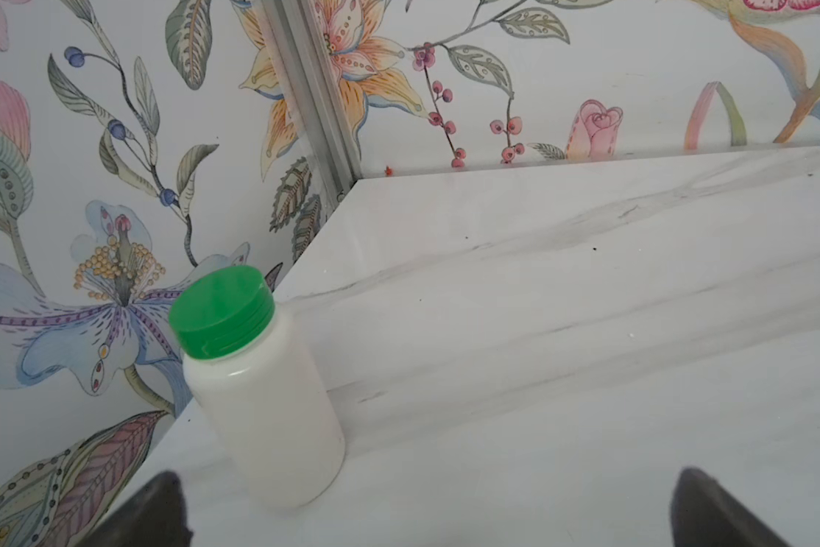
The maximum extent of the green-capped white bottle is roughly 11.3 cm.
